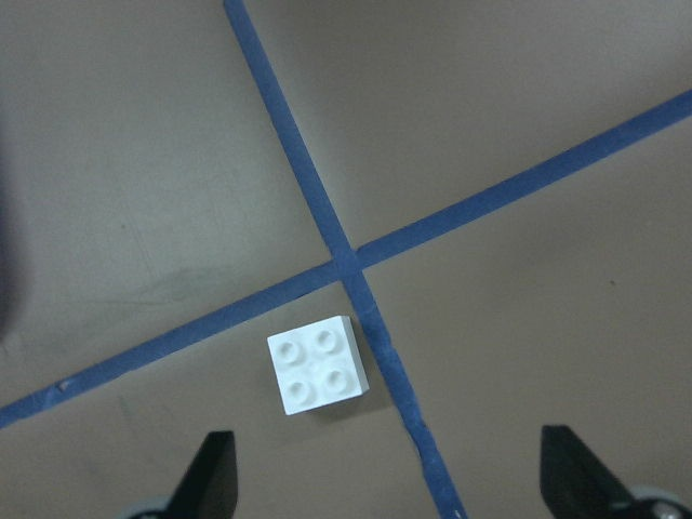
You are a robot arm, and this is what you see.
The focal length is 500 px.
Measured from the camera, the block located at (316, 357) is 19.7 cm away.
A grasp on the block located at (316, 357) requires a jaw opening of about 3.4 cm.
